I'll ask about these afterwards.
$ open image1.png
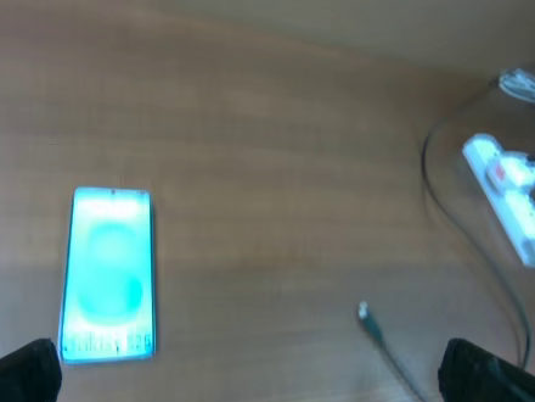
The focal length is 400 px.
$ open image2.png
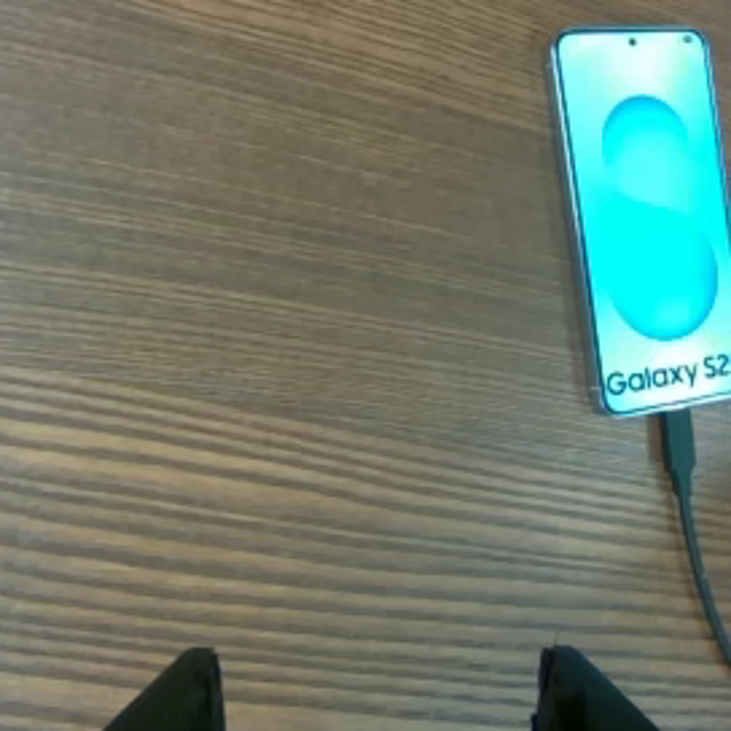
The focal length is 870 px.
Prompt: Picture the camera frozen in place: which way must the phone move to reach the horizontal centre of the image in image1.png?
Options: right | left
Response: right

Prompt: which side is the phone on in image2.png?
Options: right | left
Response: right

